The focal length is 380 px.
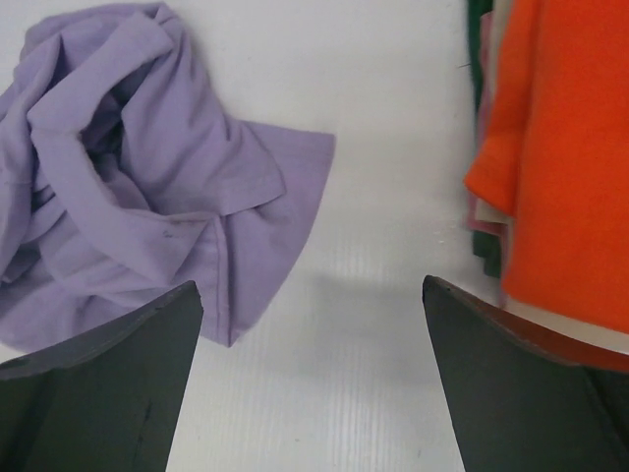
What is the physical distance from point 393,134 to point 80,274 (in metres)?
0.227

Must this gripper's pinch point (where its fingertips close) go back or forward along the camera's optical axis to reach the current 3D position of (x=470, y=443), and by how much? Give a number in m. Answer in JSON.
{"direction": "back", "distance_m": 0.043}

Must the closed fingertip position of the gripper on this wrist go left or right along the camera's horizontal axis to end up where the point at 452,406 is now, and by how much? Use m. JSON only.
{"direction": "right", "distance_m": 0.045}

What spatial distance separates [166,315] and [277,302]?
15.3 cm

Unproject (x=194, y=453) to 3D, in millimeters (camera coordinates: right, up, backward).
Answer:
(-86, -149, -268)

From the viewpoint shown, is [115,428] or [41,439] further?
[115,428]

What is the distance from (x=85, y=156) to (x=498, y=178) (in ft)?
0.748

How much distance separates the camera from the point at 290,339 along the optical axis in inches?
10.25

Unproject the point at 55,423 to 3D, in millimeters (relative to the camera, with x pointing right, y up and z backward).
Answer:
(-45, -32, -66)

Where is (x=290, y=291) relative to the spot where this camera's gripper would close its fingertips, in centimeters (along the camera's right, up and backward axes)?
(-1.6, -1.7, -11.5)

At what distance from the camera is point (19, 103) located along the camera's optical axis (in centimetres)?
25.8

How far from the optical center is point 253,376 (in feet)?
0.866

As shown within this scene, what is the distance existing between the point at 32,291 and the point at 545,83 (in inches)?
13.72

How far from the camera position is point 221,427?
0.870ft

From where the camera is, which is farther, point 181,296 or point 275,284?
point 275,284

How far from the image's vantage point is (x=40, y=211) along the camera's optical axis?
272mm

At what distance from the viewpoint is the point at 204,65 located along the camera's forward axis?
0.982ft

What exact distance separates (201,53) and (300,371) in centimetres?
25.2

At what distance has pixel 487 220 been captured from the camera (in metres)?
0.204

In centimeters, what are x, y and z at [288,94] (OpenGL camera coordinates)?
(-2.0, 10.7, -28.0)

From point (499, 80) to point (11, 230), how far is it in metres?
0.309

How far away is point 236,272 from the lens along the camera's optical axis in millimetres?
274

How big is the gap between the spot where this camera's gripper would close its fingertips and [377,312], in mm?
112

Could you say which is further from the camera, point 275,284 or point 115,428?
point 275,284

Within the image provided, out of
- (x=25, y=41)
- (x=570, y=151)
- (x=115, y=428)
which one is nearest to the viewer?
(x=115, y=428)

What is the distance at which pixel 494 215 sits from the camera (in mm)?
199

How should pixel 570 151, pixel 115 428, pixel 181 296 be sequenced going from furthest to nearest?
1. pixel 570 151
2. pixel 181 296
3. pixel 115 428
